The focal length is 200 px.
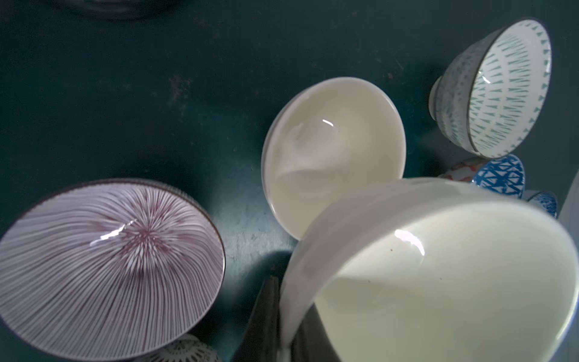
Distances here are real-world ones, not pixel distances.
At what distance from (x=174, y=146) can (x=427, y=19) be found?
26.4 cm

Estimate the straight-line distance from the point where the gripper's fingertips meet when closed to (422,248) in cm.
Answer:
8.2

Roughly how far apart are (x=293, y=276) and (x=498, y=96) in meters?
0.292

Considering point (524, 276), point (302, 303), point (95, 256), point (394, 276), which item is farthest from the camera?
point (95, 256)

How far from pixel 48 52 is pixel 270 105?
14.2 cm

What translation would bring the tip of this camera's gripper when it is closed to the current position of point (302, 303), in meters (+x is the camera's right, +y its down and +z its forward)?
(0.005, -0.014, -0.032)

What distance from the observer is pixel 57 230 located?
0.395 feet

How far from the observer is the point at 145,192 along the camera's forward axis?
135 mm

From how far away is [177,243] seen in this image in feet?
0.547

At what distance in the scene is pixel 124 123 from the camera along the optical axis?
14.4cm

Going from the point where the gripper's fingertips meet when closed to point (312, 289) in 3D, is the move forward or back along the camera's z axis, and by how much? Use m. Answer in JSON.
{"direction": "back", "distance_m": 0.034}

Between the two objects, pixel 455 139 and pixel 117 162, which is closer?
pixel 117 162

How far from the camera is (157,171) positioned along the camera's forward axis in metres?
0.159

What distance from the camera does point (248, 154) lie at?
17.8cm

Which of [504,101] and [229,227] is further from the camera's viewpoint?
[504,101]

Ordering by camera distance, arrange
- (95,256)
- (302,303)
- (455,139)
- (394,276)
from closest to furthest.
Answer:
(302,303) < (394,276) < (95,256) < (455,139)

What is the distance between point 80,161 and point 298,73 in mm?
174

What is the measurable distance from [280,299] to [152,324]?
5.08 inches

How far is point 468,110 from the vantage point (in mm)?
174

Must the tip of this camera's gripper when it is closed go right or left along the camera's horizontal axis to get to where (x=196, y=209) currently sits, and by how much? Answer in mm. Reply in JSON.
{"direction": "left", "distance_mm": 57}

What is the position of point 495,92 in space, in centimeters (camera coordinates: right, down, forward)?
(22.6, -8.5, 21.8)

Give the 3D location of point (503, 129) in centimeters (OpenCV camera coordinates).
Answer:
(22.9, -4.6, 21.4)

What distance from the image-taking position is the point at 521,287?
0.090 metres

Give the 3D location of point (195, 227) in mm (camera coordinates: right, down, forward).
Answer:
(-68, 35, 151)

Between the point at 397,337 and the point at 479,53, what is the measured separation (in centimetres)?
20.9

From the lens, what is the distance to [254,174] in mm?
185

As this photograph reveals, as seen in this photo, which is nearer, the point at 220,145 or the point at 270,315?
the point at 270,315
